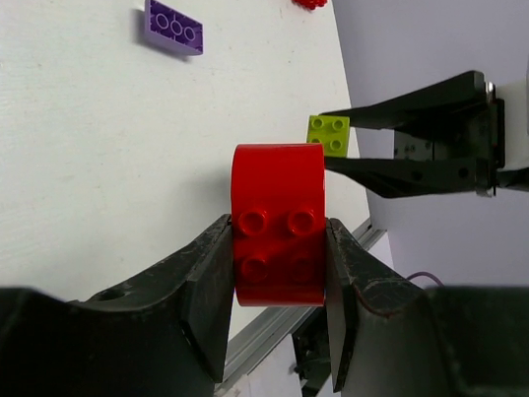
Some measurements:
**Compute the depth of the red brick at [280, 198] in camera coordinates. Measure in cm.**
Somewhere near 13.2 centimetres.

**How much is the width of the red brick at [280, 198] in cm?**
Roughly 3.2 centimetres.

**Okay, and how long is the red brick at [280, 198] in cm?**
5.9 centimetres or so.

